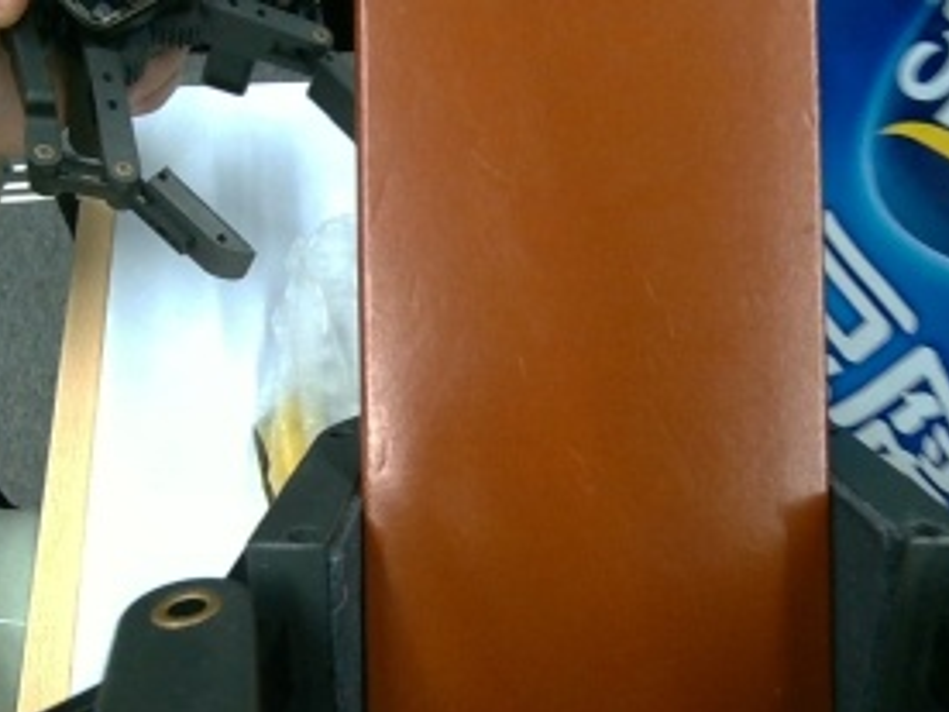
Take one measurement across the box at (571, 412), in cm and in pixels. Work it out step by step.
True span ≈ 4.7 cm
Edges: (370, 416), (820, 409)
Span in pixels = √((820 − 370)² + (416 − 409)²) = 450 px
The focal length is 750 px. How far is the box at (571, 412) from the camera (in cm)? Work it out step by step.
Distance = focal length × true span ÷ span in pixels = 750 × 4.7 ÷ 450 = 7.8 cm
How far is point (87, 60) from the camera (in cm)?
24.6
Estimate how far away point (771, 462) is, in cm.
7.8
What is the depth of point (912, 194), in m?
0.17
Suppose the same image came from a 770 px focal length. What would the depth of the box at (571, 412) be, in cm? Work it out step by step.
Distance = focal length × true span ÷ span in pixels = 770 × 4.7 ÷ 450 = 8.0 cm
